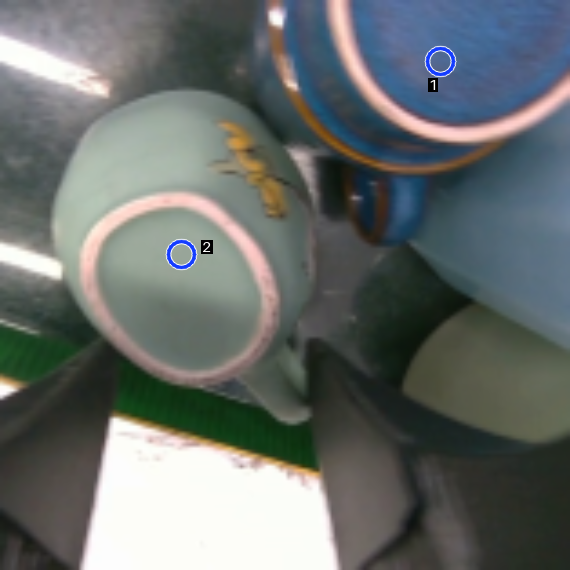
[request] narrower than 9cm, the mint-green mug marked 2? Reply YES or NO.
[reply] YES
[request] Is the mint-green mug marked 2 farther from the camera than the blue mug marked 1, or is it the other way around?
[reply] My answer is the mint-green mug.
